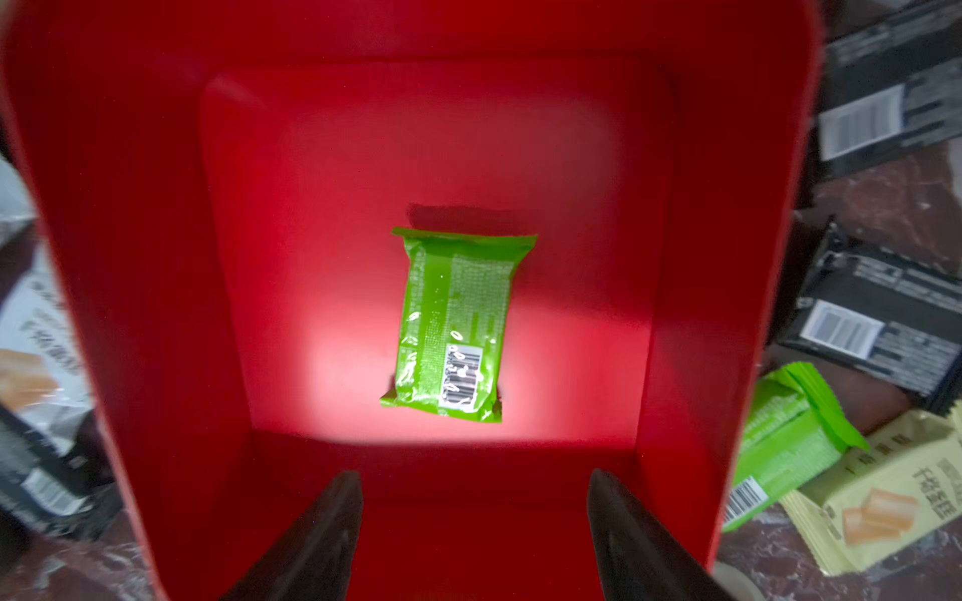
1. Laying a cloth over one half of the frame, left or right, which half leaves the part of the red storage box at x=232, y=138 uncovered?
right
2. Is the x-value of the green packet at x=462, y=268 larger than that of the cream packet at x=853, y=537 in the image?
no
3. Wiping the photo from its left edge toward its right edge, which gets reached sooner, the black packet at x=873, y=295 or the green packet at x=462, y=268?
the green packet
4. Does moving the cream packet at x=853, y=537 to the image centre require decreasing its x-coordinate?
yes
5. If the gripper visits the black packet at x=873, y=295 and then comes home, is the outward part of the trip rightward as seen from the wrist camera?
yes
